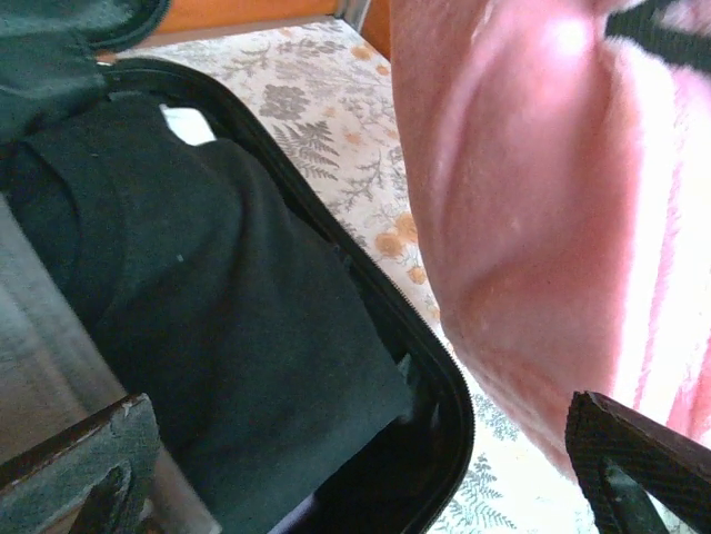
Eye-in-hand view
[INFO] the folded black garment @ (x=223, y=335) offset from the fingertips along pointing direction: 9.6 cm.
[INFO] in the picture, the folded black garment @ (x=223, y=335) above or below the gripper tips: Above.
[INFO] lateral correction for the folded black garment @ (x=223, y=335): Left.
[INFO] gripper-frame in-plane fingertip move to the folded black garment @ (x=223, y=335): Left by 6.5 cm, down by 4.7 cm.
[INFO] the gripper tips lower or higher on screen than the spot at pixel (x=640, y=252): Lower.
